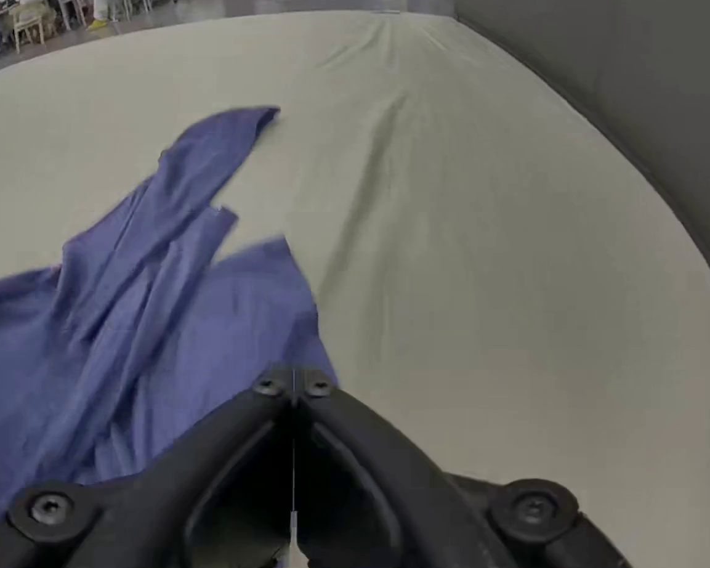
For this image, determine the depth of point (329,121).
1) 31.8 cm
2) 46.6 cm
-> 2)
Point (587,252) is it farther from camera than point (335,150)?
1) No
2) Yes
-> 1)
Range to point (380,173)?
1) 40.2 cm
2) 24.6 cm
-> 1)
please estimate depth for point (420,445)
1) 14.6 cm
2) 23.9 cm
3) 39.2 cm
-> 2)
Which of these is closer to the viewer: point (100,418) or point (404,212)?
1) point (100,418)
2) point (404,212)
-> 1)
